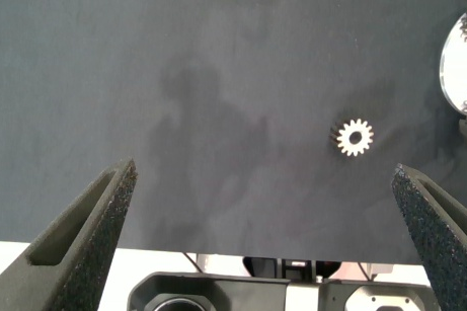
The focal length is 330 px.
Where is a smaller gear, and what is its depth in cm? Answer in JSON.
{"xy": [353, 133], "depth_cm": 37.6}
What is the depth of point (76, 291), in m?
0.08
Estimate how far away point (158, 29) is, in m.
0.33
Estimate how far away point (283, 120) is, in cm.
37.7
